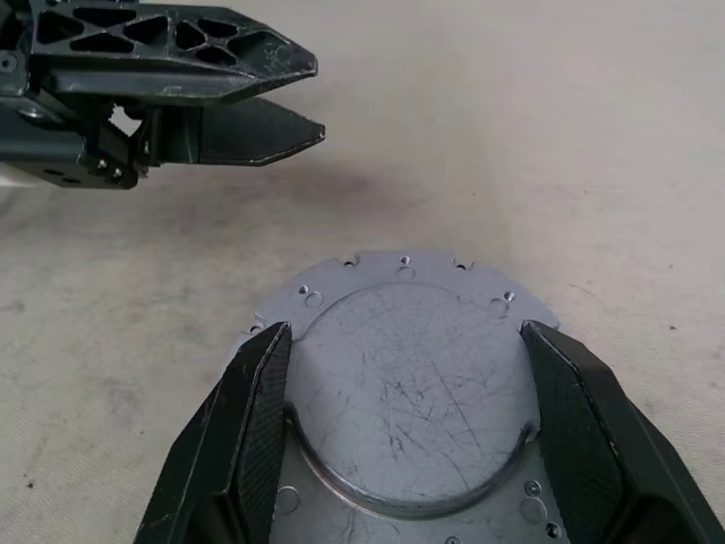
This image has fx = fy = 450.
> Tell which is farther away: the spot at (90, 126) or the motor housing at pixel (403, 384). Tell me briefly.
The spot at (90, 126) is deeper.
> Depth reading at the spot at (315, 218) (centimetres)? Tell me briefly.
Around 17.6 centimetres.
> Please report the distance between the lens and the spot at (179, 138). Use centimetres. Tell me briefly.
Its depth is about 16.7 centimetres.
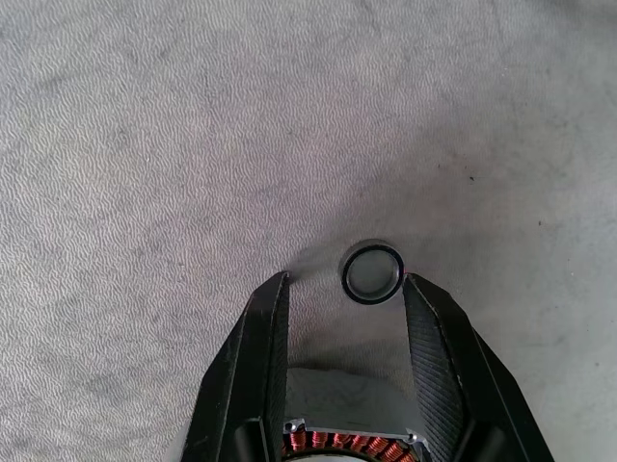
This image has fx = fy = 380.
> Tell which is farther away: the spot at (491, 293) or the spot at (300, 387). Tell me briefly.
The spot at (491, 293) is deeper.
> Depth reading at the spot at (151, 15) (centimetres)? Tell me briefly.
Around 8.7 centimetres.
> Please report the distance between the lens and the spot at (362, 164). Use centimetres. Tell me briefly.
Its depth is about 10.4 centimetres.
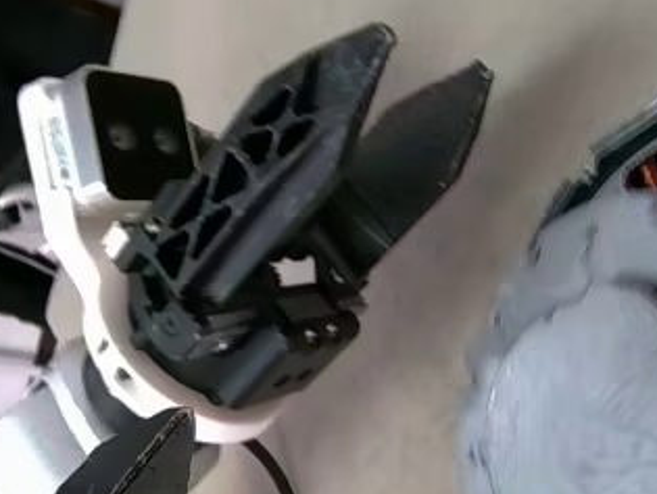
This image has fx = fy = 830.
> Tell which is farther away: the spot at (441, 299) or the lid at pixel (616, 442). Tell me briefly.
The spot at (441, 299) is deeper.
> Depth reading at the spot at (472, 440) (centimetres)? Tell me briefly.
Around 17.2 centimetres.
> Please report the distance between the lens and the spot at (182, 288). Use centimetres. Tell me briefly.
Its depth is about 19.1 centimetres.
